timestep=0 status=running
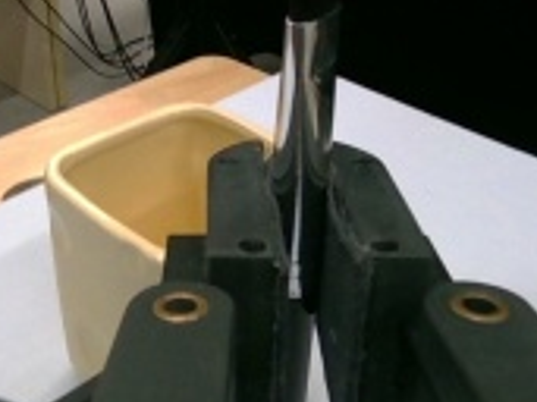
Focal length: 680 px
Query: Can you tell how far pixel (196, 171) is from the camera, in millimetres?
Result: Its depth is about 291 mm.
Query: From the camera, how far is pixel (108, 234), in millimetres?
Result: Close to 211 mm.
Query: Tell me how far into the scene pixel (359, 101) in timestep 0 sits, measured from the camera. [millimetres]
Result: 523 mm or so.
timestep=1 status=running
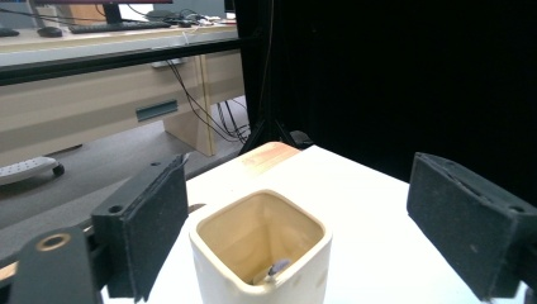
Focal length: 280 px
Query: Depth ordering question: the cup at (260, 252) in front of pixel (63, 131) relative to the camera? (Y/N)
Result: Y
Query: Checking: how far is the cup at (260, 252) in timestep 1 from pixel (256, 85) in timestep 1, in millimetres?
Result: Around 1167 mm.
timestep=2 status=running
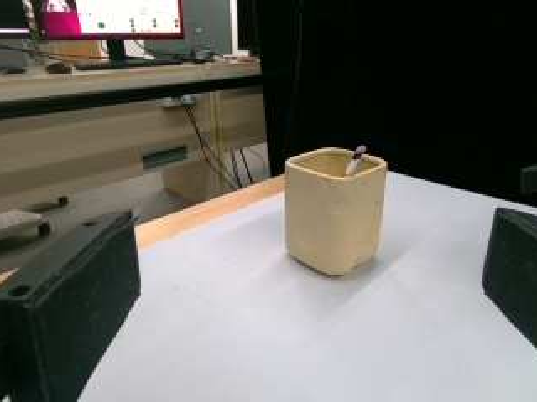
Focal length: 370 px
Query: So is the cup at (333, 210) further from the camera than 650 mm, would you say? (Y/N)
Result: N
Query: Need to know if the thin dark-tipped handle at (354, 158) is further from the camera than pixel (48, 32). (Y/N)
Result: N
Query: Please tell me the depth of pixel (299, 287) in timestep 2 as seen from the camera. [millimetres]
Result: 355 mm.
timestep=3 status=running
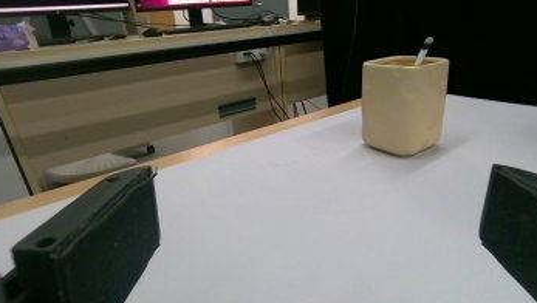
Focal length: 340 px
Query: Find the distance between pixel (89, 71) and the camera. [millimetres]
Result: That's 1044 mm.
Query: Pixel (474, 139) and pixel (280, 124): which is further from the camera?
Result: Farther: pixel (280, 124)
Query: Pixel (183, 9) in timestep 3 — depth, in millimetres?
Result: Estimated at 1762 mm.
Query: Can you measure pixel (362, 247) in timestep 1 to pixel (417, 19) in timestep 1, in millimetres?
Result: roughly 778 mm
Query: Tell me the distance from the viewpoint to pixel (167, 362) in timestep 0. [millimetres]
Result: Looks like 63 mm.
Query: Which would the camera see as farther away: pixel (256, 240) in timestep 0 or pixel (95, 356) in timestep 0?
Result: My answer is pixel (95, 356) in timestep 0.
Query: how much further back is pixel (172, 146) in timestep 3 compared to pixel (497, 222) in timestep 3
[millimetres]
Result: Depth difference is 2246 mm.
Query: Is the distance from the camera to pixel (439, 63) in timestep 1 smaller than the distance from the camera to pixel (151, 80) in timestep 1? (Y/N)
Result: Y
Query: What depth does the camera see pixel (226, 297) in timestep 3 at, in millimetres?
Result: It's roughly 224 mm from the lens.
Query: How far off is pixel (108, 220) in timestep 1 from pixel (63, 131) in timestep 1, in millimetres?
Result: My estimate is 1358 mm.
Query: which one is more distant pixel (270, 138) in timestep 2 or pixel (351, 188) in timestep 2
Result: pixel (270, 138) in timestep 2
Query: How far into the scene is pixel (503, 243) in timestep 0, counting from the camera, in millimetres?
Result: 395 mm, roughly.
